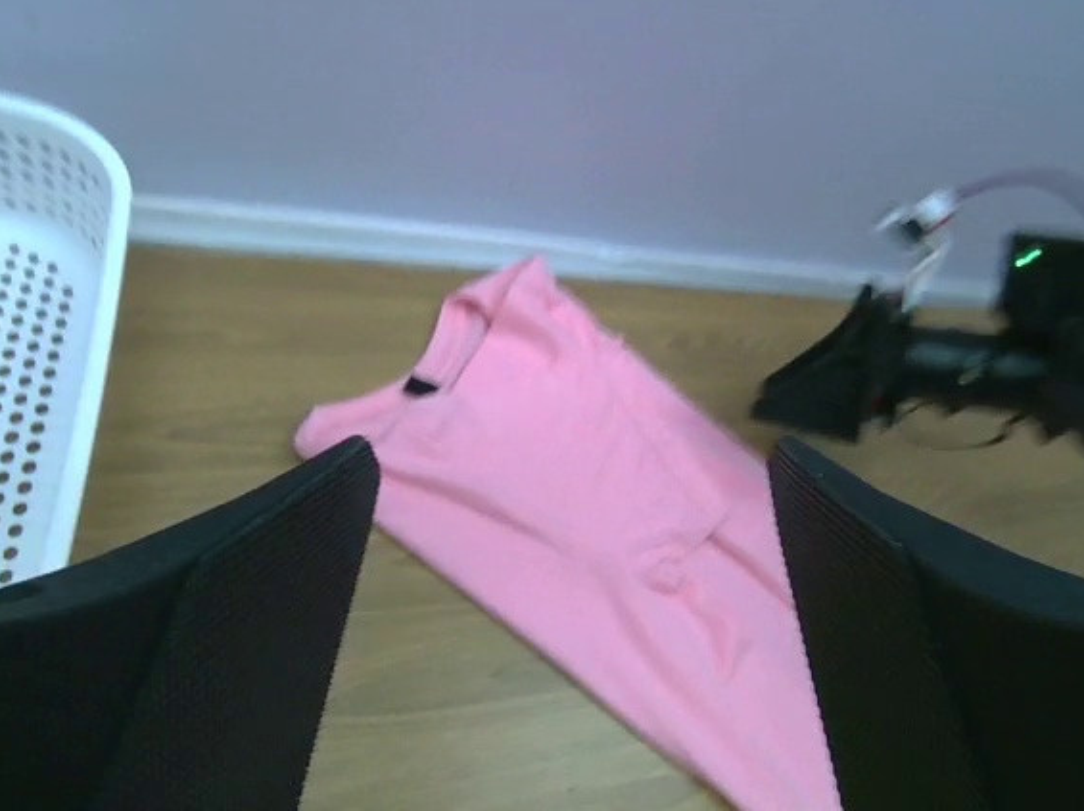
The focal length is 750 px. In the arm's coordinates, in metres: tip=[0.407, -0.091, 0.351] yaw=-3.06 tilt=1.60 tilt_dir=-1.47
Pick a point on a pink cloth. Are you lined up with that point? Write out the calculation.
Pink cloth: at (553, 480)
Going straight down, the gripper lands at: (358, 787)
Gap right in the picture ≈ 0.091 m
Gap up in the picture ≈ 0.194 m
Picture right, in the arm's axes = (cos(yaw), sin(yaw)) = (cos(-3.06), sin(-3.06)) = (-0.997, -0.082)
Picture up, in the arm's axes = (-sin(yaw), cos(yaw)) = (0.082, -0.997)
Move = gap right × picture right + gap up × picture up = 0.091 × (-0.997, -0.082) + 0.194 × (0.082, -0.997) = (-0.075, -0.201) m
New position = tip + move = (0.407, -0.091) + (-0.075, -0.201) = (0.332, -0.292) m
Length of the move = √((-0.075)² + (-0.201)²) = 0.215 m
Lined up (within 0.02 m)? 0.215 ≥ 0.02, so no
